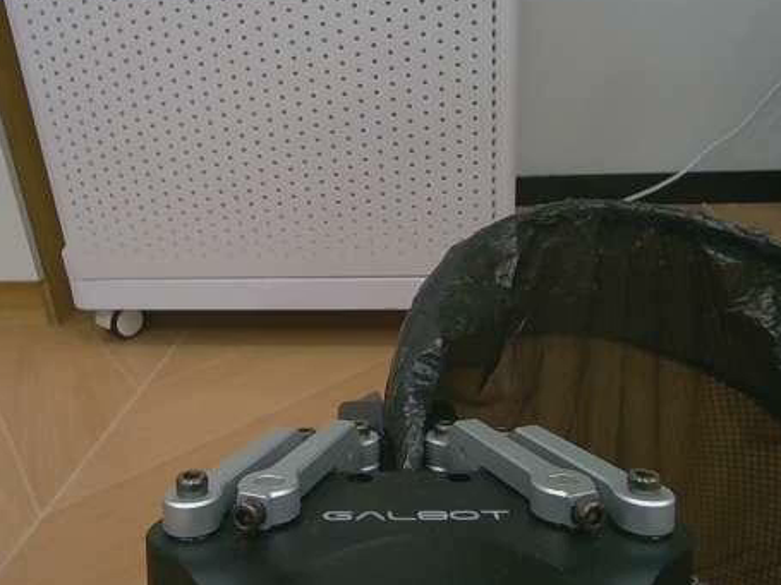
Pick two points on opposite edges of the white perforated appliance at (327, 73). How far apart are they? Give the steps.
True size ~ 53.3 cm
Endpoints: (24, 73), (512, 73)
Size in the image = 512 - 24 = 488 px
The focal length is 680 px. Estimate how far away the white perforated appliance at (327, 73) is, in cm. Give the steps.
Depth = focal length * true size / size in the image = 680 * 53.3 / 488 = 74.3 cm
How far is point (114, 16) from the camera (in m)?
0.711
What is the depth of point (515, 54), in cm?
69.5
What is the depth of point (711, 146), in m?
1.176
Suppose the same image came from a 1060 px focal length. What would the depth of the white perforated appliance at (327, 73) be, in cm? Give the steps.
Depth = focal length * true size / size in the image = 1060 * 53.3 / 488 = 115.8 cm
